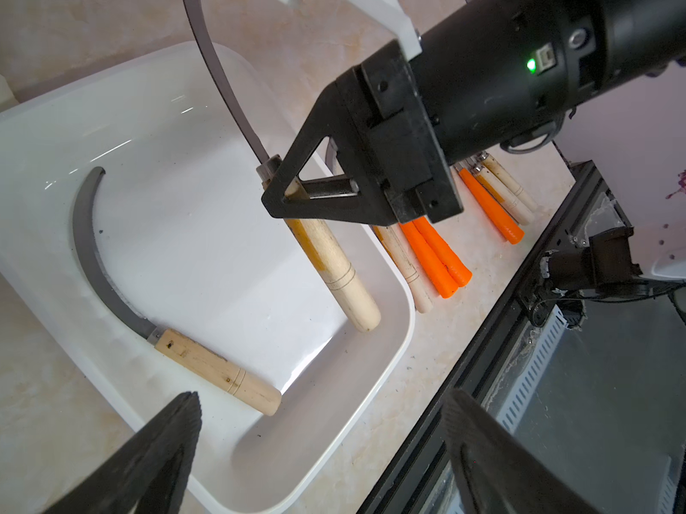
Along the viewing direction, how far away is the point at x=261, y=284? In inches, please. It's 12.3in away.
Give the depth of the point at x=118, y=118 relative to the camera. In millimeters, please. It's 244mm away.
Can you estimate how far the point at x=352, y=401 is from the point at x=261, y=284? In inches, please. 5.7in
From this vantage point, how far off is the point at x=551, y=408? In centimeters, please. About 48.9cm from the camera.
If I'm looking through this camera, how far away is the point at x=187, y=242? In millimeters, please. Close to 284mm.
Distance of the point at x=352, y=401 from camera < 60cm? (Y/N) Y
